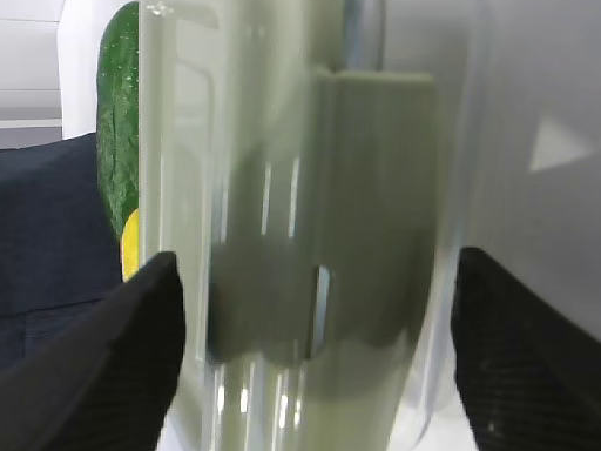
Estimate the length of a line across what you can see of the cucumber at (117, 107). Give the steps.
Actual span: about 14.2 cm
Opposite edges: (116, 235), (118, 11)
Apparent span = sqrt((118 - 116)^2 + (235 - 11)^2) = 224 px
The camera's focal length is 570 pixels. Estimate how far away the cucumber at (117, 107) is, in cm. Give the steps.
Depth = focal length * actual span / apparent span = 570 * 14.2 / 224 = 36.1 cm
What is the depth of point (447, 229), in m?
0.145
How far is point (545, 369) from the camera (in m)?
0.077
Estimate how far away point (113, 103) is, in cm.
33.9
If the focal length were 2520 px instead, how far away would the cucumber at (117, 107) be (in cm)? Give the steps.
Depth = focal length * actual span / apparent span = 2520 * 14.2 / 224 = 159.8 cm
